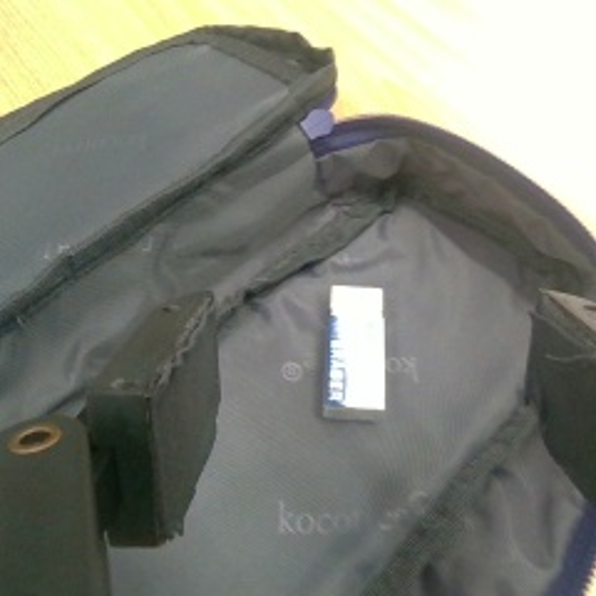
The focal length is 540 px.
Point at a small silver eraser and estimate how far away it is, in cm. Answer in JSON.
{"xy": [356, 378], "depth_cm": 16.4}
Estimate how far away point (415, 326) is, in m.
0.183
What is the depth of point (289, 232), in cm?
20.0
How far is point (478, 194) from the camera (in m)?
0.192
